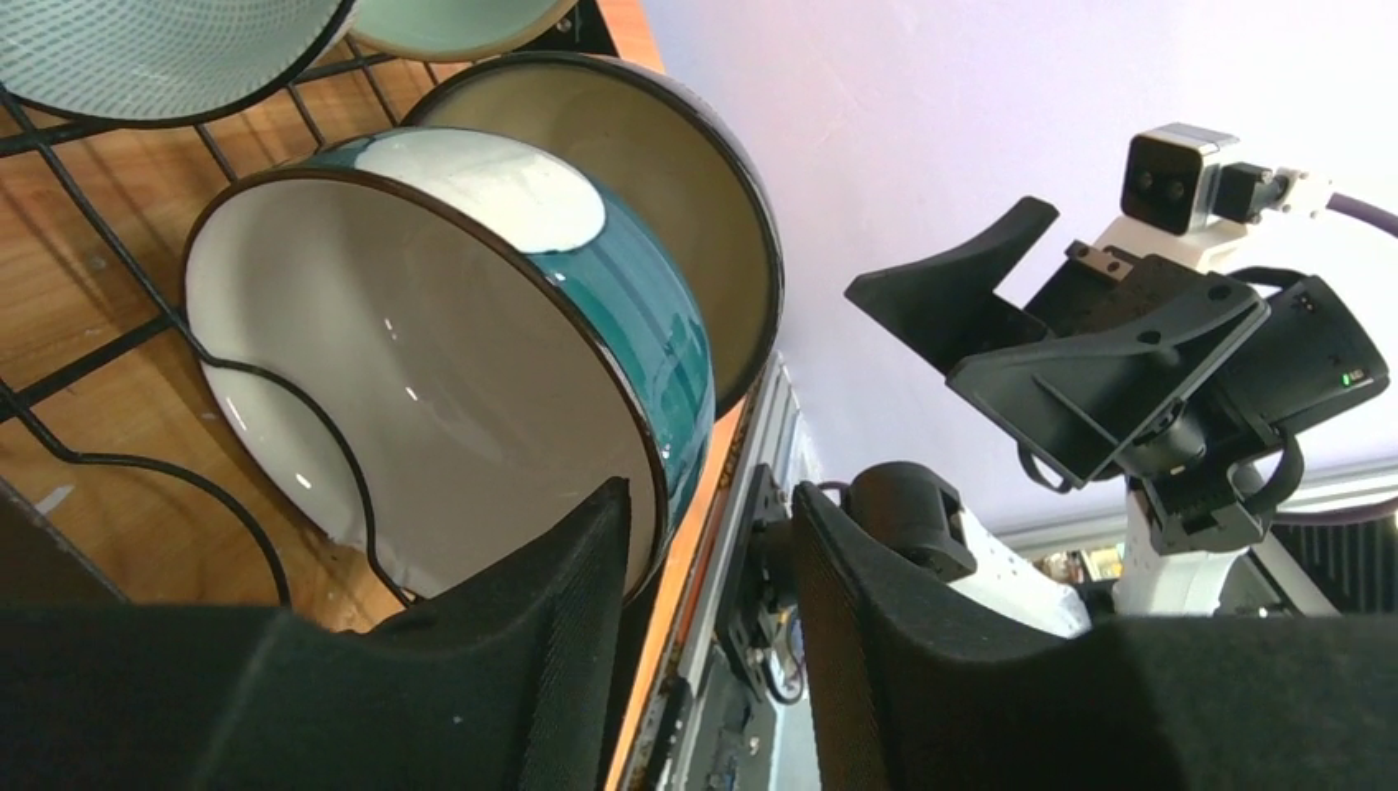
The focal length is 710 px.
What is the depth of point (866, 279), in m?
0.341
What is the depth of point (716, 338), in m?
0.224
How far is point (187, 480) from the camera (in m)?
0.160
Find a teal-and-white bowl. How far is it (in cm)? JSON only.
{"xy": [424, 271], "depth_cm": 16.0}
